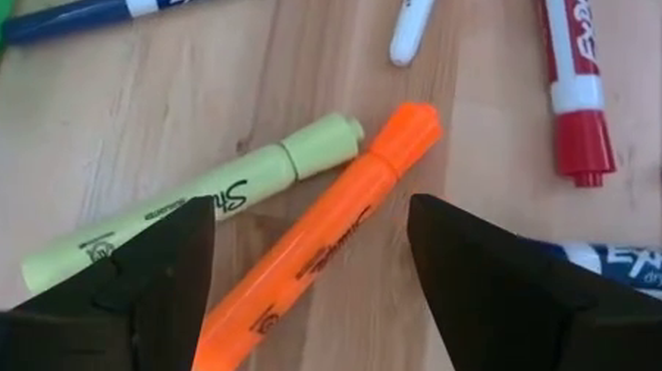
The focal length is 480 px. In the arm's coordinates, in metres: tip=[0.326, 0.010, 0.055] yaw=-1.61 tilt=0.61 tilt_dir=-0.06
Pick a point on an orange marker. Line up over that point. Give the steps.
Orange marker: at (329, 232)
Going straight down, the gripper lands at: (301, 233)
Gap right in the picture ≈ 0.009 m
Gap up in the picture ≈ 0.000 m
Picture right, in the arm's axes = (cos(yaw), sin(yaw)) = (cos(-1.61), sin(-1.61)) = (-0.039, -0.999)
Picture up, in the arm's axes = (-sin(yaw), cos(yaw)) = (0.999, -0.039)
Move = gap right × picture right + gap up × picture up = 0.009 × (-0.039, -0.999) + 0.000 × (0.999, -0.039) = (0.000, -0.009) m
New position = tip + move = (0.326, 0.010) + (0.000, -0.009) = (0.326, 0.001) m
Distance to move = √(0.000² + (-0.009)²) = 0.009 m
Already lined up (within 0.02 m)? 0.009 < 0.02, so yes
